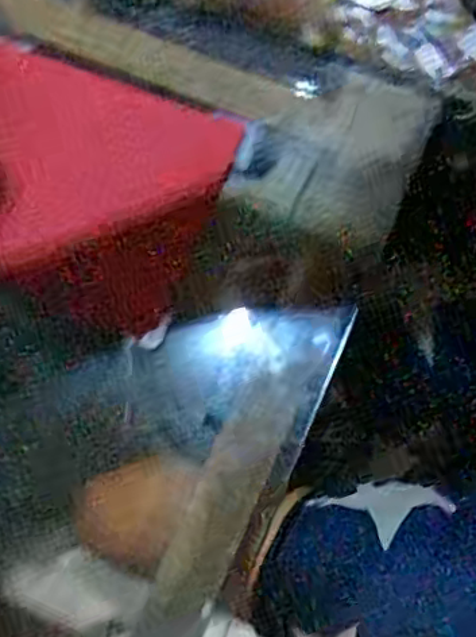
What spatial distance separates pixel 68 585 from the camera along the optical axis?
0.448m

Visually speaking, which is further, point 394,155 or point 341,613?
point 394,155

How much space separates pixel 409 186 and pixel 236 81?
0.141 meters

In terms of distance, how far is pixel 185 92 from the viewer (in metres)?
0.546

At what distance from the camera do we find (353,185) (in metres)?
0.543

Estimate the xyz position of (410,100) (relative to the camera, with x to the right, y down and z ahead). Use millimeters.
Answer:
(122, -152, 542)

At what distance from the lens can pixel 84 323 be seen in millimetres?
513

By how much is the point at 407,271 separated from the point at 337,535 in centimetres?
19.4

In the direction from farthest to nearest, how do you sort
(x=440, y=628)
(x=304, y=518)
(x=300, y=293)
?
(x=300, y=293)
(x=304, y=518)
(x=440, y=628)

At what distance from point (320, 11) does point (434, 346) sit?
0.829ft

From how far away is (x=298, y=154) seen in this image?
538 mm

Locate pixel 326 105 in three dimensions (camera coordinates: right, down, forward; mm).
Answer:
(63, -147, 543)

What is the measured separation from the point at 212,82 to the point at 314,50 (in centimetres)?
7.7

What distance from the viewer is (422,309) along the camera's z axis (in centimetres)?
53.4

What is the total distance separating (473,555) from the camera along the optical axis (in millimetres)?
463

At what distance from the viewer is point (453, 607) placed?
449 mm

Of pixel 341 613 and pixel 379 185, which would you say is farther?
pixel 379 185

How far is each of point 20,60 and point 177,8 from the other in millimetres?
115

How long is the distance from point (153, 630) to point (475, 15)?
18.85 inches

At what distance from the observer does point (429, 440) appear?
50.7 centimetres

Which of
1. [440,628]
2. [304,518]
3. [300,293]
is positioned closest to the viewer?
[440,628]

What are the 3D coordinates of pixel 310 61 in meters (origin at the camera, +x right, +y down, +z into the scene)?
(0.053, -0.179, 0.553)

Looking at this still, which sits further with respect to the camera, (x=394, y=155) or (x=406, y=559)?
(x=394, y=155)
